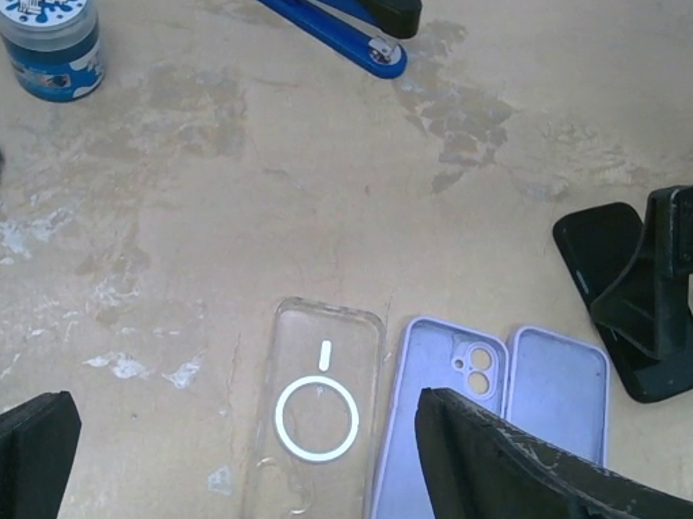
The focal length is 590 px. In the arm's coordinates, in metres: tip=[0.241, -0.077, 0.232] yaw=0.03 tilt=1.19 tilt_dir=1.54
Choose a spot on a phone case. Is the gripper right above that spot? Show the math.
Phone case: pixel (311, 450)
Spot straight below the gripper: (208, 470)
Error right in the picture ≈ 0.064 m
Error up in the picture ≈ 0.013 m
Picture right, in the arm's axes = (cos(yaw), sin(yaw)) = (cos(0.03), sin(0.03)) = (1.000, 0.030)
Picture up, in the arm's axes = (-sin(yaw), cos(yaw)) = (-0.030, 1.000)
Move = error right × picture right + error up × picture up = 0.064 × (1.000, 0.030) + 0.013 × (-0.030, 1.000) = (0.064, 0.015) m
New position = tip + move = (0.241, -0.077) + (0.064, 0.015) = (0.305, -0.062) m
Length of the move = √(0.064² + 0.015²) = 0.066 m
Lined up (within 0.02 m)? 0.066 ≥ 0.02, so no
